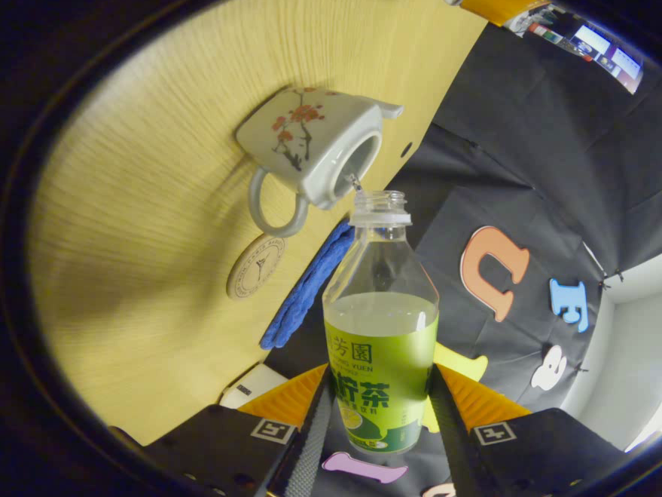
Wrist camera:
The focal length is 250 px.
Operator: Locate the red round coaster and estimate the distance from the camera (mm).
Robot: I can't answer that: there isn't a red round coaster in the photo.
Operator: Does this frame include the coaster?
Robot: yes
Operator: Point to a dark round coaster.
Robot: I can't answer that: there isn't a dark round coaster in the photo.
